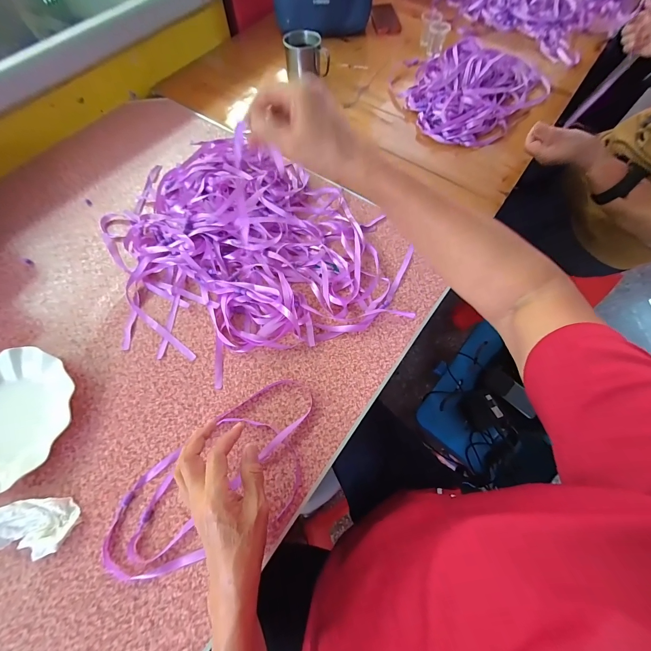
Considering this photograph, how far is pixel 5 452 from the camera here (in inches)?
15.16

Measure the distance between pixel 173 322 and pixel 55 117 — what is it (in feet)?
1.764

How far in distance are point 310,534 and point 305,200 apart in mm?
931

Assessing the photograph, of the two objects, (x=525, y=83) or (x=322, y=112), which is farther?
(x=525, y=83)

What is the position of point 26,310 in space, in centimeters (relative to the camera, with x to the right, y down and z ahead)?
(-47.2, -2.3, 47.0)

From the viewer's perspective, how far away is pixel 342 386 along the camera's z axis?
0.422 m

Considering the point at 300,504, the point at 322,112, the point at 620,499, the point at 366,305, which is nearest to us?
the point at 620,499

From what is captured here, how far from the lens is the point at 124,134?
64.4cm

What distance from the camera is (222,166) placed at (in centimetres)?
54.9

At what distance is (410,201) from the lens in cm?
30.0

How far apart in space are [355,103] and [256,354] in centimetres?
61.8

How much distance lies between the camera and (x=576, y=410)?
224mm

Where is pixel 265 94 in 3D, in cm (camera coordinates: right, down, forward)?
(-5.8, -22.6, 29.1)

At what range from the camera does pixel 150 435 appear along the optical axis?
0.398 m

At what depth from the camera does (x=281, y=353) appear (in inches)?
17.48

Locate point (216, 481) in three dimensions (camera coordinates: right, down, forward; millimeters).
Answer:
(-107, 154, 292)

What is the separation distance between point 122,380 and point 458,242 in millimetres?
474

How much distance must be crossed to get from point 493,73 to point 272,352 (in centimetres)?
80.9

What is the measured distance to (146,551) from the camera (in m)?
0.345

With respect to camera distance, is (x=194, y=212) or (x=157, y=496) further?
(x=194, y=212)

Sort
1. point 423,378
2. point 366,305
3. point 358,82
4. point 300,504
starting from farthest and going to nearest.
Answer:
point 423,378 > point 358,82 > point 366,305 > point 300,504

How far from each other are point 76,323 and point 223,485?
1.214 ft

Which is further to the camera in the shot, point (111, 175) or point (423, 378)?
point (423, 378)
